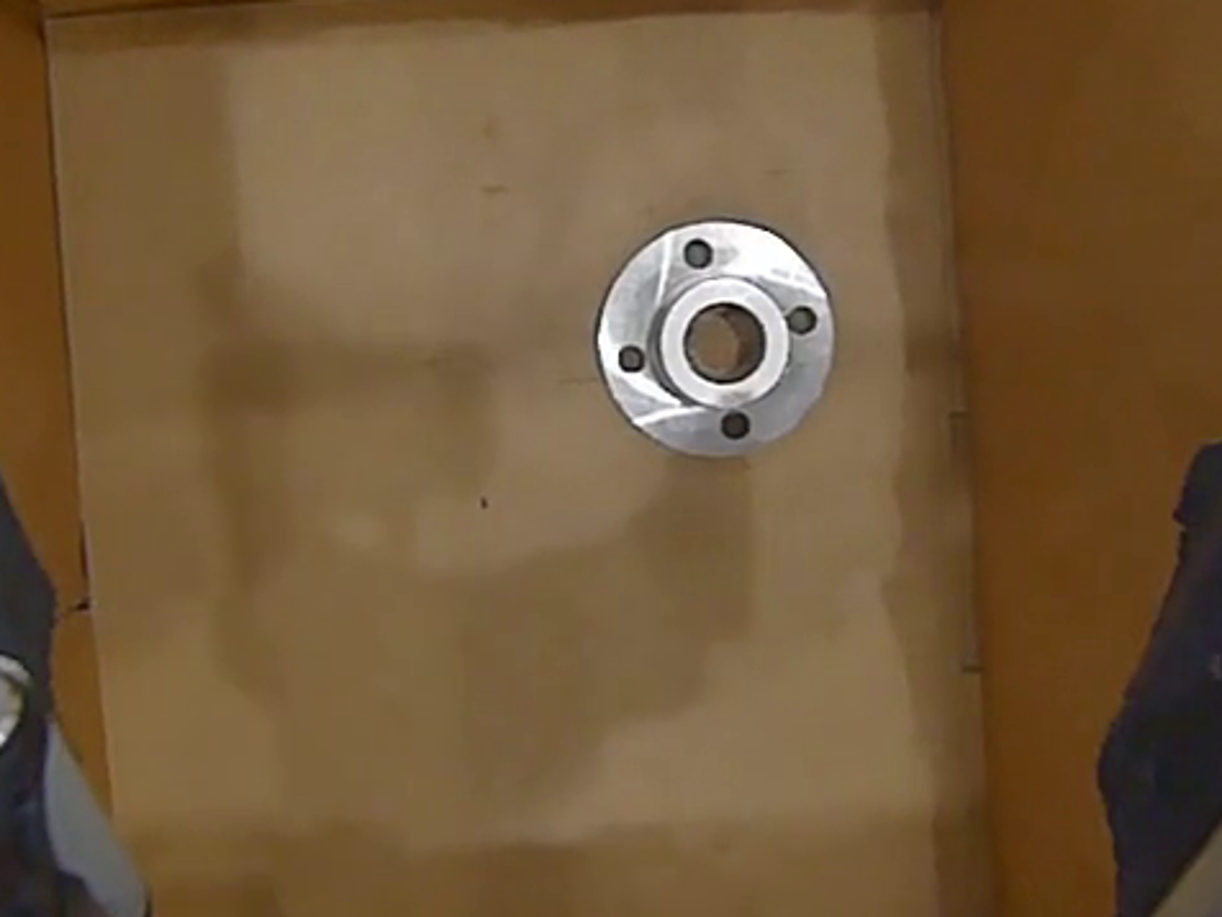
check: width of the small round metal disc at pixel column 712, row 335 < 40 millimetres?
Nope.
